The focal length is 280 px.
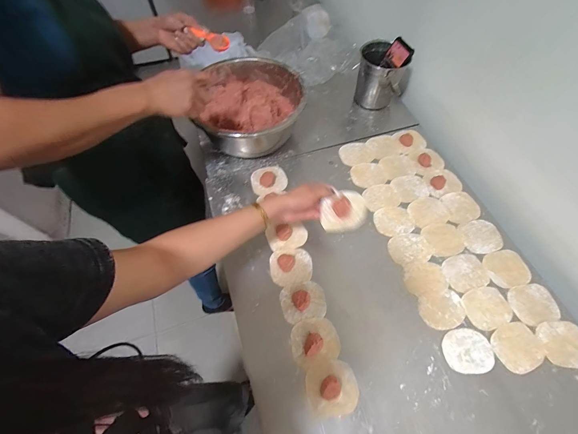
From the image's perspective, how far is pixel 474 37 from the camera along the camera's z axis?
84.6cm

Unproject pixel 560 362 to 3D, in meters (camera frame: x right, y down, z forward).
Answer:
(0.471, 0.252, 0.479)

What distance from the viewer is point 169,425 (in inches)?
8.22

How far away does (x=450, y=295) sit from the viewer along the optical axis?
21.14 inches

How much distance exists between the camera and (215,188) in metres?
0.656

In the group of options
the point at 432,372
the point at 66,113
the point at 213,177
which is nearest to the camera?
the point at 66,113

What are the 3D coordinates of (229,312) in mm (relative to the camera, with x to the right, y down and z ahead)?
(-276, 439, 1272)

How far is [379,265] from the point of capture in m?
0.569

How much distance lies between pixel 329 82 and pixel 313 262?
1.885 ft

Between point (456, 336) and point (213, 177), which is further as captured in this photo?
point (213, 177)

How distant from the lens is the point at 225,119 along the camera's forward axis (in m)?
0.656

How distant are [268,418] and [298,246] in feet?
1.006

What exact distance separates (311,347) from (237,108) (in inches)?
21.10

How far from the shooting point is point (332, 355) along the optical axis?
486mm

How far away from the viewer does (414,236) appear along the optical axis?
1.973 ft

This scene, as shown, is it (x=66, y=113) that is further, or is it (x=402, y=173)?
(x=402, y=173)

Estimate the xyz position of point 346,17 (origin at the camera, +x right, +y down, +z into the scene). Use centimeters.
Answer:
(19.2, -66.4, 91.5)

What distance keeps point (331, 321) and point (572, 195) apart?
2.443ft

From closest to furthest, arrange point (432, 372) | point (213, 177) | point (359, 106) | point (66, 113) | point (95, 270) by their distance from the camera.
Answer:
point (95, 270), point (66, 113), point (432, 372), point (213, 177), point (359, 106)

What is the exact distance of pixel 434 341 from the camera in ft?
1.638

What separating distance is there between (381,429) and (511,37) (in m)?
1.062

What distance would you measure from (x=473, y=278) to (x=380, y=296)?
194 millimetres
